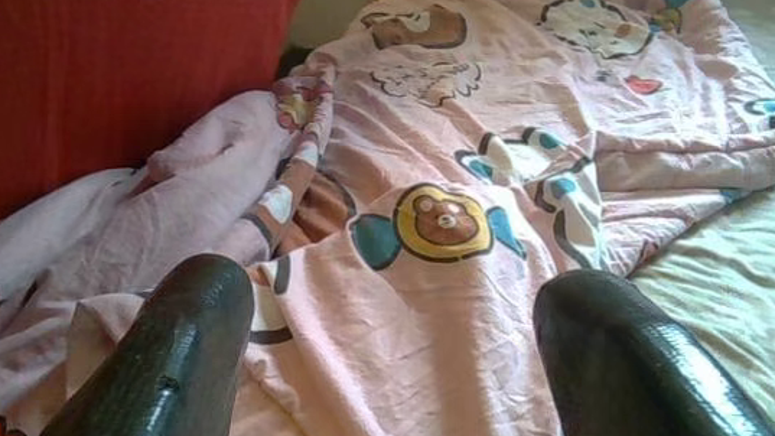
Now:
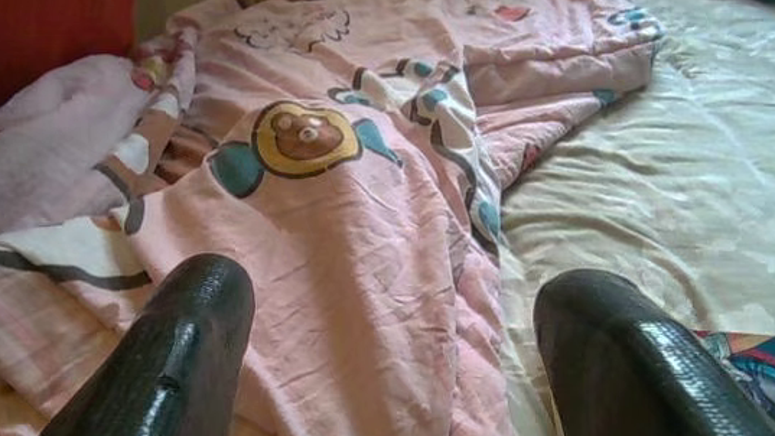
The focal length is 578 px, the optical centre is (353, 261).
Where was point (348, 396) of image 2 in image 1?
out of view
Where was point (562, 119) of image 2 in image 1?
[684, 216]
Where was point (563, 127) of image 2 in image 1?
[684, 225]
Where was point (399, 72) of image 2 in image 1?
[524, 140]
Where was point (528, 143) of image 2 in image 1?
[647, 240]
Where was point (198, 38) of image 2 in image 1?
[336, 76]
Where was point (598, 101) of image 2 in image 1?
[723, 199]
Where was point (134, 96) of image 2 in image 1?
[278, 136]
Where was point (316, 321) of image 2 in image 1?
[434, 404]
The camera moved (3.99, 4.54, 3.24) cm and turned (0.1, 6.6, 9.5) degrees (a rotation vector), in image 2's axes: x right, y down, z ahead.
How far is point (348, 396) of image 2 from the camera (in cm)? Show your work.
Match in image 1: out of view, so can't triangulate
Depth by eye ≈ 27.5 cm
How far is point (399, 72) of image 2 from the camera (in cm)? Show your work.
Match in image 1: (524, 140)
Lens distortion: small
Without the rotation = (524, 140) rotated by (-0.1, -6.6, -9.5) degrees = (433, 124)
Disparity in y = 124 − 72 = 52 px
Pixels from centre = 124 − 261 = -137 px
Depth = (focal length × move down − pixels from centre × move ahead) / disparity = (578 × 4.54 − (-137) × 3.24) / 52 = (2624.12 − (-443.88)) / 52 = 3068 / 52 = 59.0 cm
